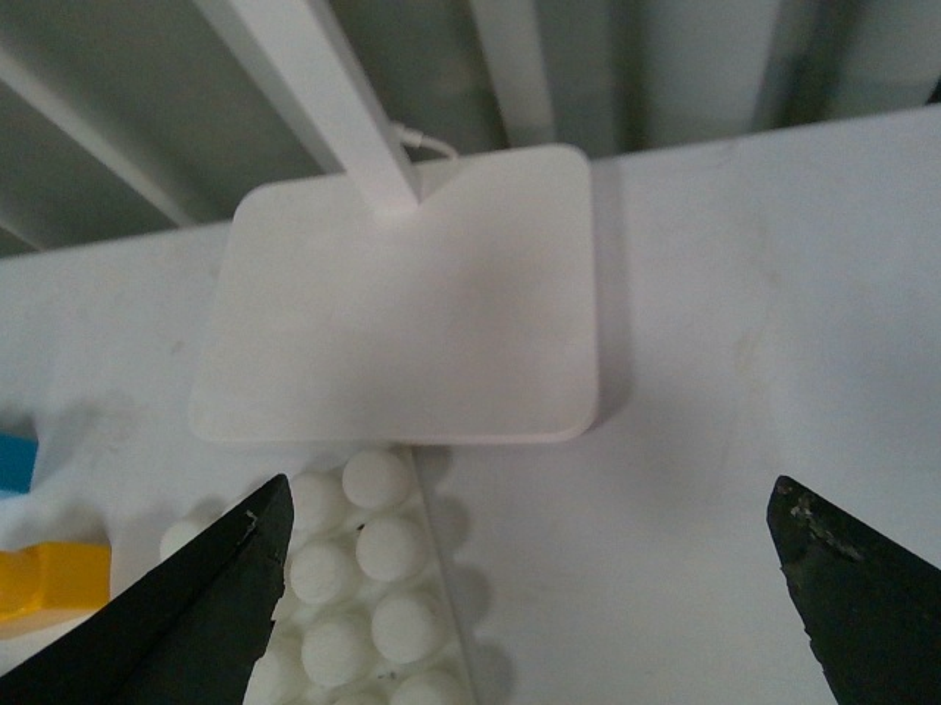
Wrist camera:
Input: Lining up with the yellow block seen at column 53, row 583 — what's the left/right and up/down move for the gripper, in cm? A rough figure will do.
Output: Left by 20 cm; down by 16 cm.
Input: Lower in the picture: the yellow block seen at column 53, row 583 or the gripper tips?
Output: The yellow block seen at column 53, row 583.
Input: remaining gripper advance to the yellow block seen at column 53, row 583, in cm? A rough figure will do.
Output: Approx. 11 cm.
